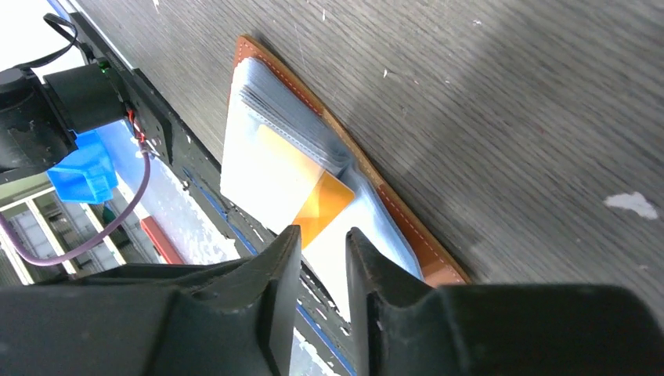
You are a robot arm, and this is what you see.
Looking at the point at <605, 175> and the point at <410, 35>, what sits nearer the lens is the point at <605, 175>.
Looking at the point at <546, 27> and the point at <189, 80>, what sits nearer the lens is the point at <546, 27>.
Looking at the point at <124, 254> and the point at <299, 30>, what sits nearer the lens is the point at <299, 30>.
